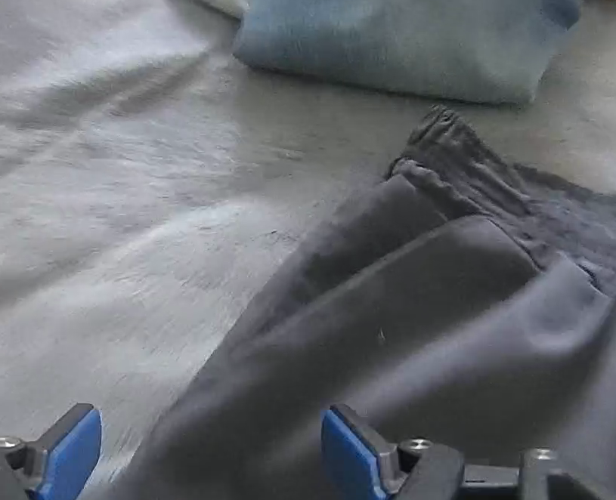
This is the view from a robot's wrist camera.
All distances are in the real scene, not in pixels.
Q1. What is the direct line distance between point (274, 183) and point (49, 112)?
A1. about 161mm

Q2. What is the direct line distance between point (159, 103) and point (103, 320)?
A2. about 138mm

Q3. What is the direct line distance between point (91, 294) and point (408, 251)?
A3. about 137mm

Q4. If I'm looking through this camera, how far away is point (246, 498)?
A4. about 159mm

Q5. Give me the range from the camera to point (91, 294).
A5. about 233mm

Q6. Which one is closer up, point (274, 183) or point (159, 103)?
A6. point (274, 183)

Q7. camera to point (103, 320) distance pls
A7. about 224mm

